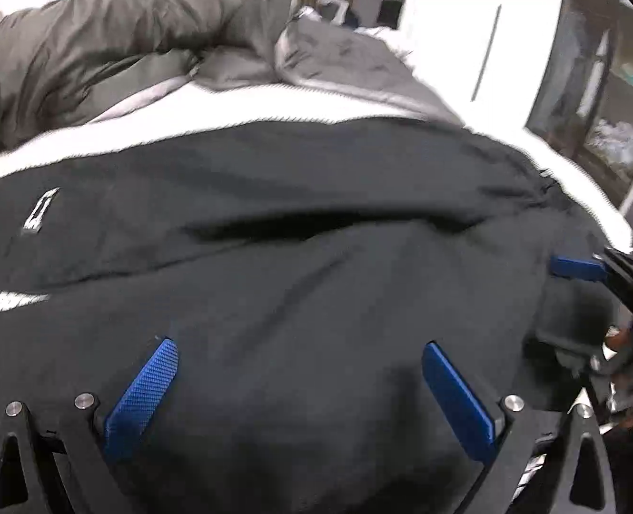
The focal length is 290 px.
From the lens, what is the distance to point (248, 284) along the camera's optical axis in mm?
168

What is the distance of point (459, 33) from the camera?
1669 millimetres

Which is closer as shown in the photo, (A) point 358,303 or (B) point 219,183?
(A) point 358,303

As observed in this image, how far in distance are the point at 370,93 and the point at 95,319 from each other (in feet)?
2.307

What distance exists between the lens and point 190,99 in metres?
0.503

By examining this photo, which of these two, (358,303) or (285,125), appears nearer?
(358,303)

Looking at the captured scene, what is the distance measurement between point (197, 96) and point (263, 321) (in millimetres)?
570

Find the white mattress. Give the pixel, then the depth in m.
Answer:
[260, 108], 0.488 m

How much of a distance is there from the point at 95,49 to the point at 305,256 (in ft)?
1.939

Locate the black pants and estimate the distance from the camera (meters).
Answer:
(307, 251), 0.192 meters

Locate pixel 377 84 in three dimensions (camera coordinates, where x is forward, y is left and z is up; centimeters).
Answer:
(67.3, -16.7, 45.6)

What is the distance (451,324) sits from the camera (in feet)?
0.534

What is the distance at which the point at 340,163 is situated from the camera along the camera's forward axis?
0.290 metres

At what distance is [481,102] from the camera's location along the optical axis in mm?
1928

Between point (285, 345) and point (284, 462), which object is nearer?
point (284, 462)

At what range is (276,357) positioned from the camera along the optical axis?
139 millimetres

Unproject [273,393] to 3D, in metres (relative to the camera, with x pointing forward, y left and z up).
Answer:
(0.126, 0.020, -0.064)

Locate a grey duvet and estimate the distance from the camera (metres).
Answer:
(117,51), 0.388 metres

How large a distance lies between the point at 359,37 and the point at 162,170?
107.4cm

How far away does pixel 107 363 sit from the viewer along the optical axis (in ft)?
0.376
